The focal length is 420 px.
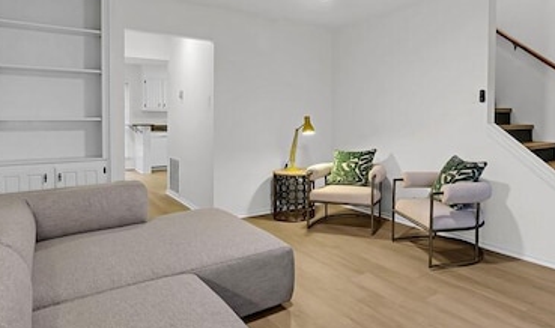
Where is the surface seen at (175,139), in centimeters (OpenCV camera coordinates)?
(-138, -35, 629)

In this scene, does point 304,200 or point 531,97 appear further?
point 304,200

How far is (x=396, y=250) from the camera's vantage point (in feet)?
11.8

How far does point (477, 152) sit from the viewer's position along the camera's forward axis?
3635mm

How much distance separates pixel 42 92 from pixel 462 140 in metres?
3.94

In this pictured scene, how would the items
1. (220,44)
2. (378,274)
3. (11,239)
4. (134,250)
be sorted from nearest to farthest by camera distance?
(11,239) < (134,250) < (378,274) < (220,44)

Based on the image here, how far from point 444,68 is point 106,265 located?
11.0ft

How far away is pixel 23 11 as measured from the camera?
4.14 m

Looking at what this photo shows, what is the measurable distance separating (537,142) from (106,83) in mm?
4343

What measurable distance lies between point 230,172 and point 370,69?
6.75 ft

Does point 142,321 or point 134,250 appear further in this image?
point 134,250

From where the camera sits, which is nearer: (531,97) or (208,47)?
(531,97)

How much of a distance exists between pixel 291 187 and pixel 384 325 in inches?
110

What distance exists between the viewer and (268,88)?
5151mm

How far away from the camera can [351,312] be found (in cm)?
252

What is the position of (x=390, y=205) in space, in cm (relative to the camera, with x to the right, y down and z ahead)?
(135, 49, 474)

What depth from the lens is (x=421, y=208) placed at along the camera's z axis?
3445mm

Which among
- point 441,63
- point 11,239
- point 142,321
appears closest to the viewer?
point 142,321

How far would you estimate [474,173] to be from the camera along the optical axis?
3.35m

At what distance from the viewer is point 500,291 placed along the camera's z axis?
2.66 meters

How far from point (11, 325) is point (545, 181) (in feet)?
11.3

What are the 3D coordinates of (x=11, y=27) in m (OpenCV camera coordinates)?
(-2.24, -1.18, 4.09)

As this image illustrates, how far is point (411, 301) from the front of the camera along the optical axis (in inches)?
102
